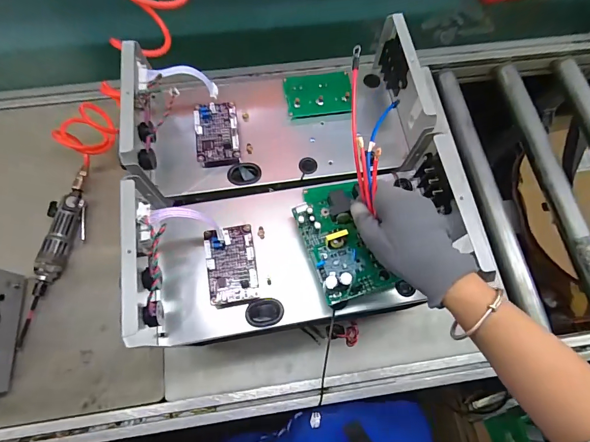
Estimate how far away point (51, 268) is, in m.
0.592
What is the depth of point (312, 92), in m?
0.533
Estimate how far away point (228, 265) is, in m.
0.420
